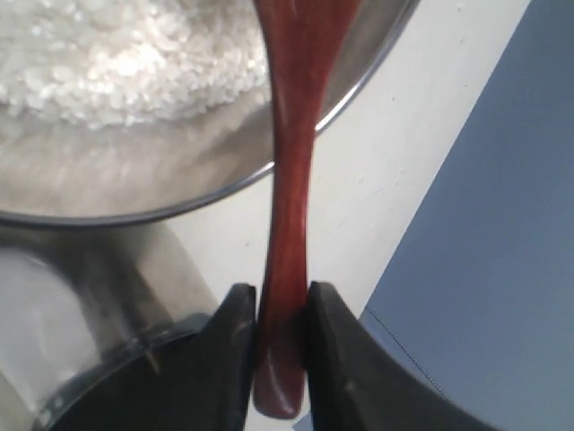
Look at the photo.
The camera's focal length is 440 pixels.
What depth does the camera see the spot at x=450, y=119 at? Answer in centimetres. approximately 34.8 cm
Which is the more faraway one, the spot at x=256, y=261 or the spot at x=421, y=409? the spot at x=256, y=261
How far does the spot at x=152, y=110 lie from the point of view of this shot? Answer in centimetres. approximately 11.8 cm
The spot at x=373, y=226 is how far from the camera? Answer in centimetres. approximately 38.6 cm
